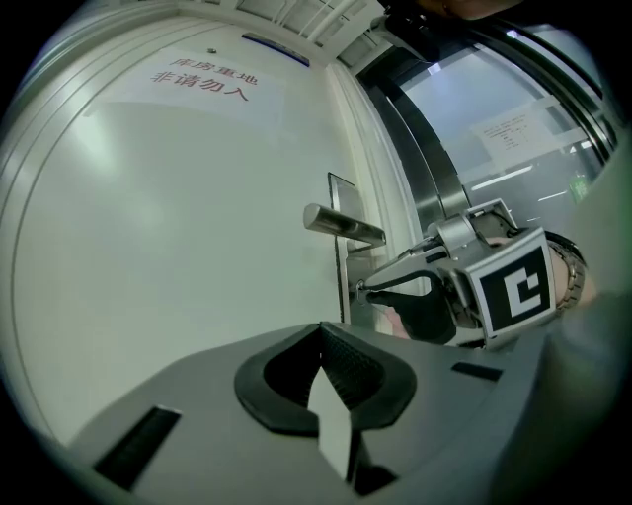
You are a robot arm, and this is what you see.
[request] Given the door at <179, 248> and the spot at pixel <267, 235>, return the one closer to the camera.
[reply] the door at <179, 248>
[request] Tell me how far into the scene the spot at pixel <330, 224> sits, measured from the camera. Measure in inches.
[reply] 5.0 in
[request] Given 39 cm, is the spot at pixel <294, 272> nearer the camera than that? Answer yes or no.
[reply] yes
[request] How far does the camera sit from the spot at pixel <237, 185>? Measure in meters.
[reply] 0.147 m
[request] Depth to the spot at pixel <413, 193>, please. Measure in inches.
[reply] 18.6 in
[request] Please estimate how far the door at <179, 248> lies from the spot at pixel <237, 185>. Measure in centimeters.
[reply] 8.9 cm
